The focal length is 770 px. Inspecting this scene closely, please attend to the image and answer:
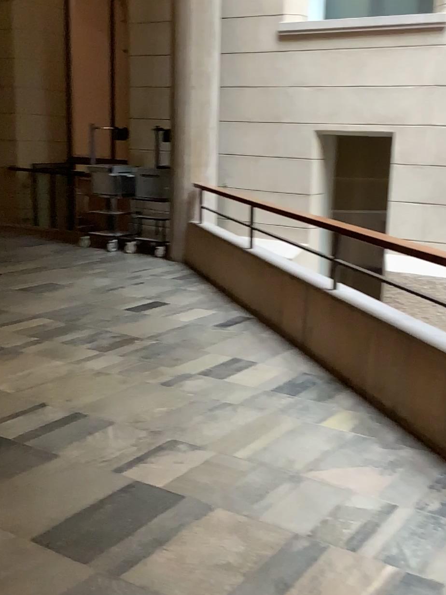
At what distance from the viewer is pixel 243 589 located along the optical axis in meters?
2.56

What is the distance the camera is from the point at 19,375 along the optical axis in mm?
4690

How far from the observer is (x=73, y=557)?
8.98 ft

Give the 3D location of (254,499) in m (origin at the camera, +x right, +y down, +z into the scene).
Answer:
(0.13, 0.84, 3.20)

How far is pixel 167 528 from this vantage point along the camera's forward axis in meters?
2.95

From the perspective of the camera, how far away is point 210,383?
4638 mm

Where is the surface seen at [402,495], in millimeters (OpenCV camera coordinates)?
(760, 836, 3250)

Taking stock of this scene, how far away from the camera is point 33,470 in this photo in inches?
136

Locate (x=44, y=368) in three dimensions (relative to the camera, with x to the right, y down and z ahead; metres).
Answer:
(-1.10, 0.44, 4.82)

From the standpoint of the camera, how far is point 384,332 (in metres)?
4.28

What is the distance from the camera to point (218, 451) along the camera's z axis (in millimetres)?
3675

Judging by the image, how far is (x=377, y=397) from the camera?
435cm
